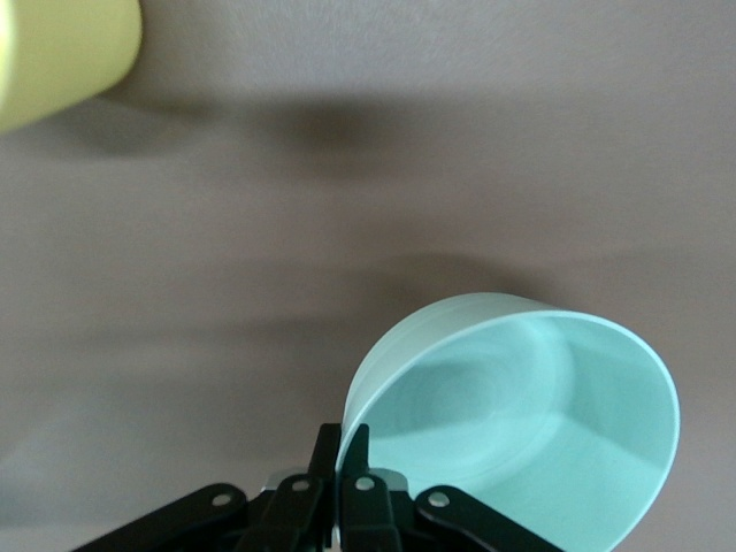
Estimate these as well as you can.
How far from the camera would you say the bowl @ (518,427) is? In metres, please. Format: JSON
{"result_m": 0.188}
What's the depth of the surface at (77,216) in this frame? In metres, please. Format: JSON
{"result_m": 0.188}
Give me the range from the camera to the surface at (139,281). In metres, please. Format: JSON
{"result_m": 0.203}
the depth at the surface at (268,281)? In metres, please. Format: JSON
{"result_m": 0.204}
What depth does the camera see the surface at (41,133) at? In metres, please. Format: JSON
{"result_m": 0.173}
